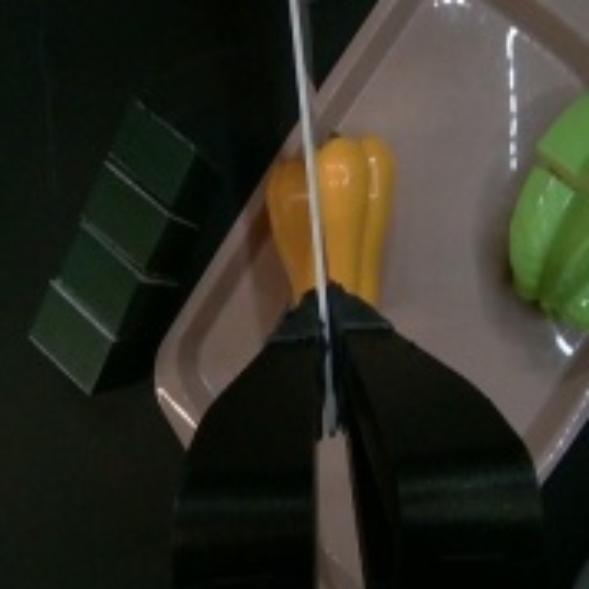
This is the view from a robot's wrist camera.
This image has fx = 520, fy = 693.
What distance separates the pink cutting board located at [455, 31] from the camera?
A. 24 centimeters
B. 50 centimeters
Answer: A
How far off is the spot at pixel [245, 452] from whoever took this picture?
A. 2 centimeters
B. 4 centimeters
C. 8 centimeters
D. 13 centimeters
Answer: C
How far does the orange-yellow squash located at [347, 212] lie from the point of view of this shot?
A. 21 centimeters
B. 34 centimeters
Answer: A
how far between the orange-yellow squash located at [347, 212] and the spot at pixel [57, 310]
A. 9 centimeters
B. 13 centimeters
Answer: B
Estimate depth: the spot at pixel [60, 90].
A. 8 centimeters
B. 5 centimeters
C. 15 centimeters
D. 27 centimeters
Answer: D
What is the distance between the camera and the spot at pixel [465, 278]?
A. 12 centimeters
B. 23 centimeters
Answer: B
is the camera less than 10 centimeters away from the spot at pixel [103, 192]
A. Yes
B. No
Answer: B
